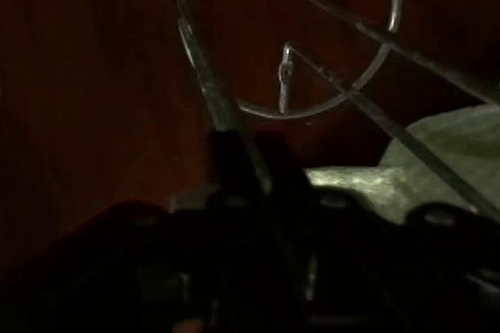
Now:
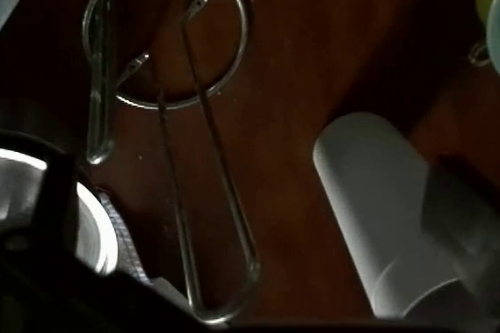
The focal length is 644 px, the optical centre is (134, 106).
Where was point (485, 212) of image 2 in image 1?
on the gripper
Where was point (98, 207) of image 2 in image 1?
out of view
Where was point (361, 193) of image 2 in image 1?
out of view
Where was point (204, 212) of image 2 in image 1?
out of view
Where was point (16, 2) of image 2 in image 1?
out of view
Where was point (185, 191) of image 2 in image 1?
out of view
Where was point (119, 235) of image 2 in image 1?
out of view
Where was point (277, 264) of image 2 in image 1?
out of view
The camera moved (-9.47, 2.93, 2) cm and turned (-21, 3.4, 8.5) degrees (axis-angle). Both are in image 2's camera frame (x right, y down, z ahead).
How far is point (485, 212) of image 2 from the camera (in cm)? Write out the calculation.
Same point in image 1: it moves with the camera, so can't triangulate
Estimated depth ~ 13.3 cm
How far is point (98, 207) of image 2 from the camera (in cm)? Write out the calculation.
Same point in image 1: out of view, so can't triangulate
Estimated depth ~ 45.9 cm
